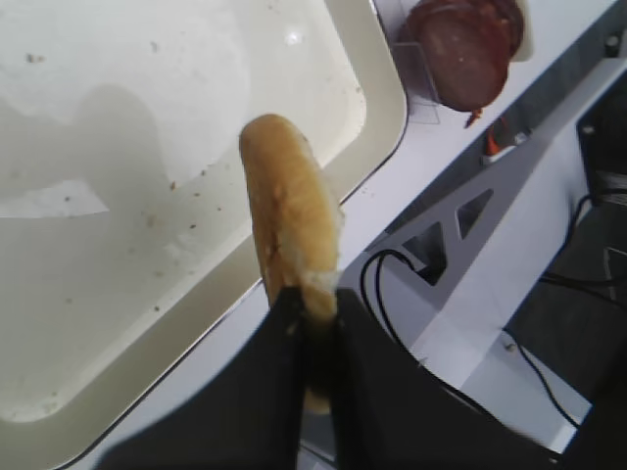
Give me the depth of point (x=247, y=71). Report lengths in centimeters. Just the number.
22.9
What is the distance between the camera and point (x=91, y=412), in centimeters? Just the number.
21.5
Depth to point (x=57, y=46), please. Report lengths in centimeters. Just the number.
18.2
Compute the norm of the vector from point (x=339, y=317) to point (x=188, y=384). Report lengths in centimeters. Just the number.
19.0
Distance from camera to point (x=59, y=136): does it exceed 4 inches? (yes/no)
Yes.
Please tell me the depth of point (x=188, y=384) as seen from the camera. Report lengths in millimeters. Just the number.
260
